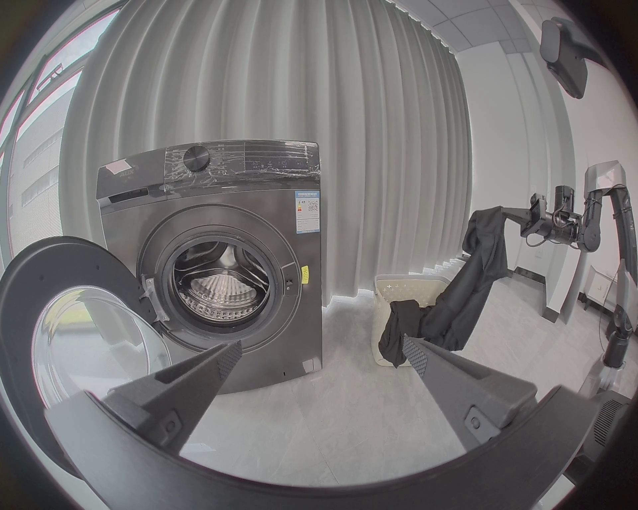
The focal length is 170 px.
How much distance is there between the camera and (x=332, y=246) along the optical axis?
1048 millimetres

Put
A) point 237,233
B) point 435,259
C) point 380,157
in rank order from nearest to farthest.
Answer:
point 237,233 → point 380,157 → point 435,259

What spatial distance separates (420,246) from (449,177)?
2.539 feet

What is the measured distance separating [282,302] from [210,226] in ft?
0.94

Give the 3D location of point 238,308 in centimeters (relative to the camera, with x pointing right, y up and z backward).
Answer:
(-27.9, -18.5, -54.9)

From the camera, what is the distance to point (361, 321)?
3.199 ft

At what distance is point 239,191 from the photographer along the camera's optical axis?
0.36 m

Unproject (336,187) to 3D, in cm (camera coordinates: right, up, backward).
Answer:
(10.2, 40.2, -97.4)

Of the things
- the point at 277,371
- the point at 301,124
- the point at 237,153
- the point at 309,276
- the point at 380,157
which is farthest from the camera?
the point at 380,157

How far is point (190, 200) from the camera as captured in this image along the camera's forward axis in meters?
0.32

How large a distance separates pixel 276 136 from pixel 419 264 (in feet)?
5.00

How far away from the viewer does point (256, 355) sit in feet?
1.64

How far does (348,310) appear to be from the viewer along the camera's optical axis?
1.09 meters

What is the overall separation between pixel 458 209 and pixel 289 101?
1.92 metres

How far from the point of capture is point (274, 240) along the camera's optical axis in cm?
43.2

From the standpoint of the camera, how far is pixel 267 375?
547 mm

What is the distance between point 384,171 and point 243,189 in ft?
3.08

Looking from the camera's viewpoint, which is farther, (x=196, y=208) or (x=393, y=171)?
(x=393, y=171)

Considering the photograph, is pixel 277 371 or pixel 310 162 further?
pixel 277 371

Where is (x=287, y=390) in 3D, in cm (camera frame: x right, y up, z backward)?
(-12.2, -53.6, -56.6)

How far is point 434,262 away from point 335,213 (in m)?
1.26

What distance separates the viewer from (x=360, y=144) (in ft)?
2.86

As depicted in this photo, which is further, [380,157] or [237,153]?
[380,157]
